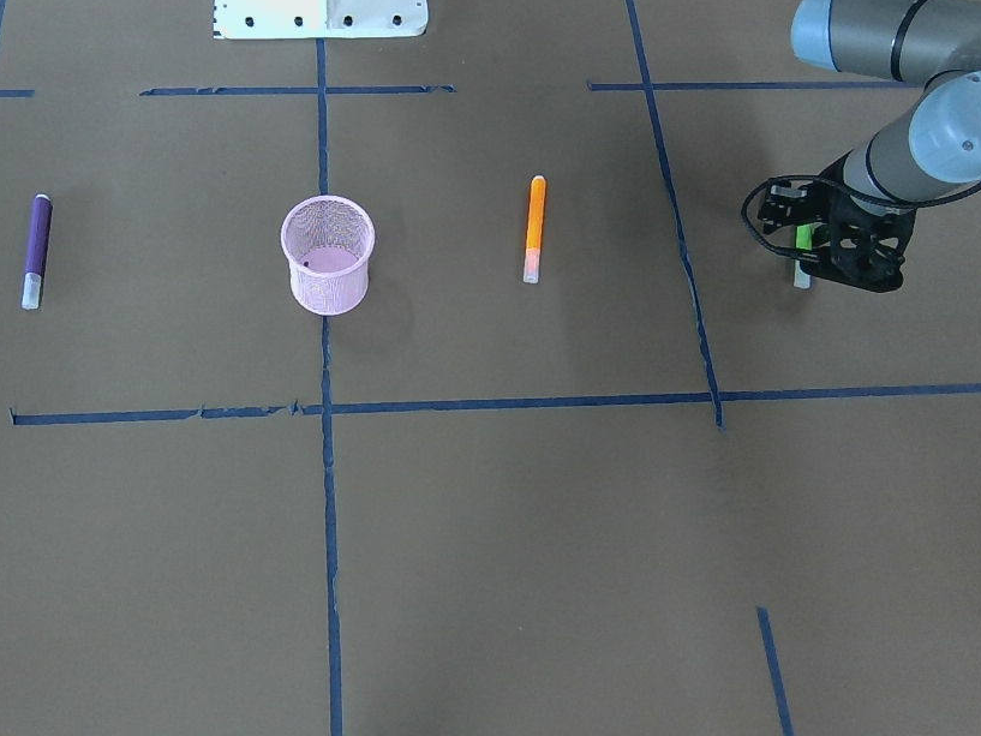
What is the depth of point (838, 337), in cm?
88.8
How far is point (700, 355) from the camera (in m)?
0.880
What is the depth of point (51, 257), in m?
0.887
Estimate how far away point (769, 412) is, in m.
0.852
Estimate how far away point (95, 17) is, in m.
1.026
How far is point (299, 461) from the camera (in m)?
0.814
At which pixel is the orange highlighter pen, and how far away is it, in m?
(536, 229), 0.921 m
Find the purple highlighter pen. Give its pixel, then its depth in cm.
(41, 216), 90.1 cm
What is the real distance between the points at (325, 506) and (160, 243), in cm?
33.9
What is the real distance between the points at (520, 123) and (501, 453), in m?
0.405
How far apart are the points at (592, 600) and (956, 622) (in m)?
0.342
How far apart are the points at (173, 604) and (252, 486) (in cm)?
12.6
